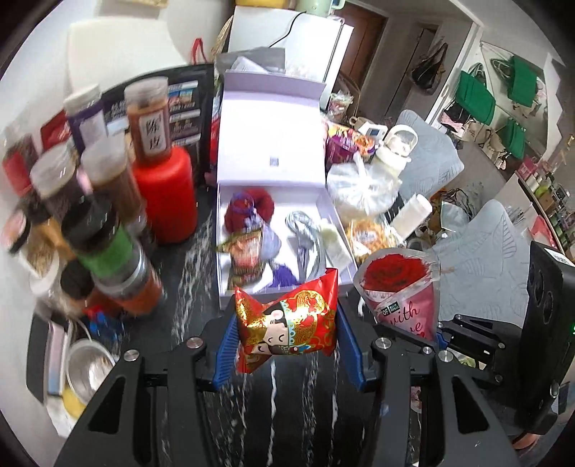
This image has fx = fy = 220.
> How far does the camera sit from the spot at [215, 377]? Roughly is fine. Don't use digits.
six centimetres
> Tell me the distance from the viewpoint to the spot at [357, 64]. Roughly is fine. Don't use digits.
two hundred sixty-one centimetres
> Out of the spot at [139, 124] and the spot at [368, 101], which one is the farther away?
the spot at [368, 101]
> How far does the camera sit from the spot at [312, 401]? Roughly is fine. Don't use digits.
twenty-seven centimetres
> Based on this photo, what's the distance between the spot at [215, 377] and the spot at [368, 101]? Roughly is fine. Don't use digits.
three hundred eighty-three centimetres
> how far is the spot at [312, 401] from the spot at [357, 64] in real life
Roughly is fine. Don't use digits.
four hundred eleven centimetres
